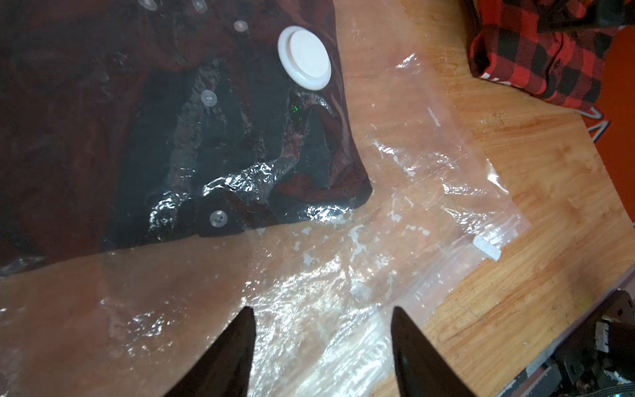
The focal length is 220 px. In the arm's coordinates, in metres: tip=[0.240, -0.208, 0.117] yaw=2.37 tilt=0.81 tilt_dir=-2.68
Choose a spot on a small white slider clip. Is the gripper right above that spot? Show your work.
Small white slider clip: pixel (486, 247)
Spot straight below the gripper: (280, 290)
Gap right in the image ≈ 0.247 m
Gap up in the image ≈ 0.037 m
Image right, in the arm's axes = (cos(yaw), sin(yaw)) = (cos(2.37), sin(2.37)) = (-0.717, 0.697)
Image up, in the arm's axes = (-sin(yaw), cos(yaw)) = (-0.697, -0.717)
Move = gap right · image right + gap up · image up = 0.247 · (-0.717, 0.697) + 0.037 · (-0.697, -0.717) = (-0.203, 0.146) m
New position = tip + move = (0.240, -0.208) + (-0.203, 0.146) = (0.037, -0.062) m
Distance to move = √((-0.203)² + 0.146²) = 0.250 m
Lined up (within 0.02 m)? 0.250 ≥ 0.02, so no
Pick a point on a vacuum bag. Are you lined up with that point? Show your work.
Vacuum bag: pixel (396, 172)
Spot straight below the gripper: (280, 290)
Gap right in the image ≈ 0.124 m
Gap up in the image ≈ 0.112 m
Image right, in the arm's axes = (cos(yaw), sin(yaw)) = (cos(2.37), sin(2.37)) = (-0.717, 0.697)
Image up, in the arm's axes = (-sin(yaw), cos(yaw)) = (-0.697, -0.717)
Move = gap right · image right + gap up · image up = 0.124 · (-0.717, 0.697) + 0.112 · (-0.697, -0.717) = (-0.167, 0.006) m
New position = tip + move = (0.240, -0.208) + (-0.167, 0.006) = (0.073, -0.202) m
Distance to move = √((-0.167)² + 0.006²) = 0.167 m
Lined up (within 0.02 m)? 0.167 ≥ 0.02, so no
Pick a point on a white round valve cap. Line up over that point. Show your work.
White round valve cap: pixel (304, 59)
Spot straight below the gripper: (280, 290)
Gap right in the image ≈ 0.002 m
Gap up in the image ≈ 0.170 m
Image right, in the arm's axes = (cos(yaw), sin(yaw)) = (cos(2.37), sin(2.37)) = (-0.717, 0.697)
Image up, in the arm's axes = (-sin(yaw), cos(yaw)) = (-0.697, -0.717)
Move = gap right · image right + gap up · image up = 0.002 · (-0.717, 0.697) + 0.170 · (-0.697, -0.717) = (-0.120, -0.120) m
New position = tip + move = (0.240, -0.208) + (-0.120, -0.120) = (0.120, -0.328) m
Distance to move = √((-0.120)² + (-0.120)²) = 0.170 m
Lined up already (within 0.02 m)? 0.170 ≥ 0.02, so no
